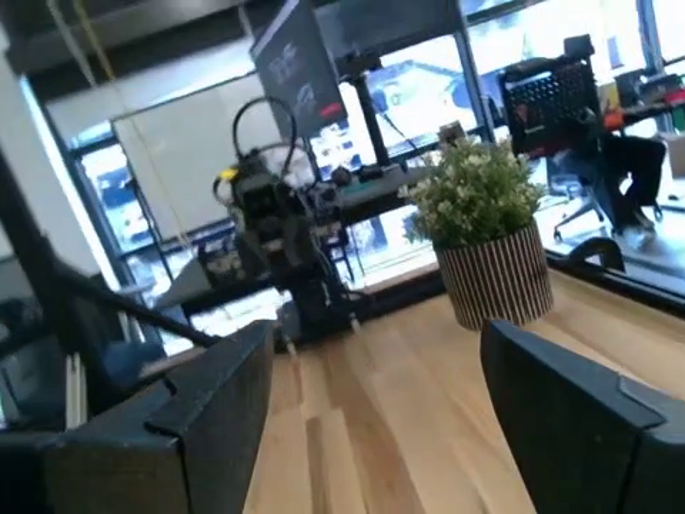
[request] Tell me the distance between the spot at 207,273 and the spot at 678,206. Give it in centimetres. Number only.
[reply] 354.7
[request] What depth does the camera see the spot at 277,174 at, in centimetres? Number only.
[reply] 60.2
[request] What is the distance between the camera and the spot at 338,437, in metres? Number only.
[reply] 0.474
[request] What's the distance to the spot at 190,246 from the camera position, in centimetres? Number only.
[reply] 353.6
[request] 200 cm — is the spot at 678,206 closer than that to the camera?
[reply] No
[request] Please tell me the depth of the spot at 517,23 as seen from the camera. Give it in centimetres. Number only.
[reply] 348.6
